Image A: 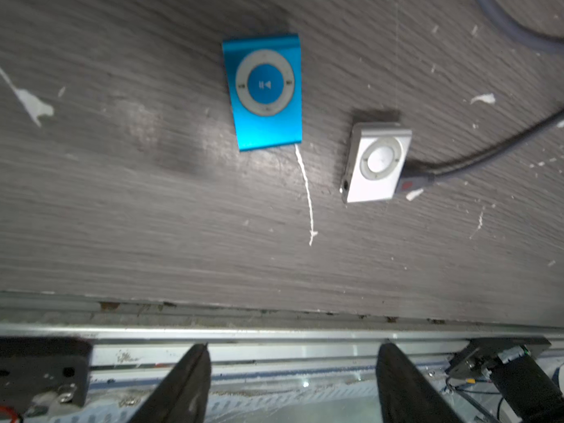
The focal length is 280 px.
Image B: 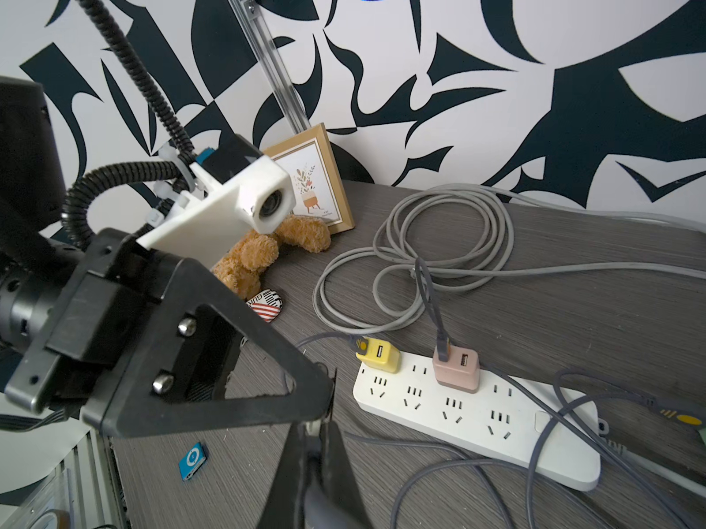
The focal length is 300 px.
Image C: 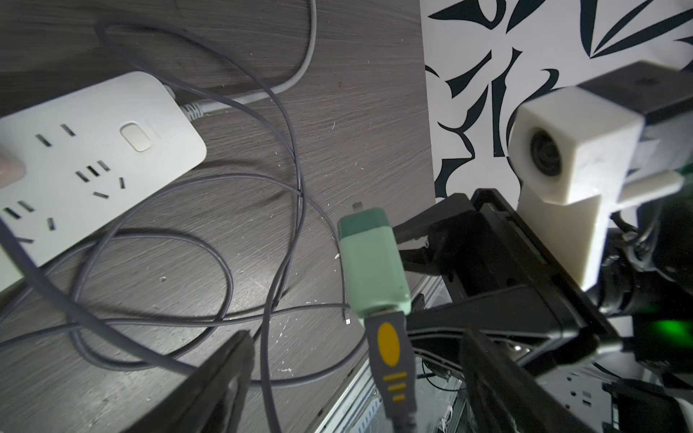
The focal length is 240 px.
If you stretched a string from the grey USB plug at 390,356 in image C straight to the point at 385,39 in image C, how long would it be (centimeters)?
50.2 centimeters

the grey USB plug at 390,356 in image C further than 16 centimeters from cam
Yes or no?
no

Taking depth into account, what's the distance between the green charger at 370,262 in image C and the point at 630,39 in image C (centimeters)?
63.2 centimeters

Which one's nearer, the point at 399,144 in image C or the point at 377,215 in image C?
the point at 377,215 in image C

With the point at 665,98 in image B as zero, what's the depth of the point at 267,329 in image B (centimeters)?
-23.4 centimeters

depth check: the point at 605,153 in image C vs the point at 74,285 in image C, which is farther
the point at 74,285 in image C

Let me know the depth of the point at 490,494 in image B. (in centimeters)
29.8 centimeters

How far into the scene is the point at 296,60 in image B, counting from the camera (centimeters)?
58.2 centimeters

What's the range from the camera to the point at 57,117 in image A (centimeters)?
10.3 centimeters

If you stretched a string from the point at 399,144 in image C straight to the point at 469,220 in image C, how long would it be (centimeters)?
38.2 centimeters

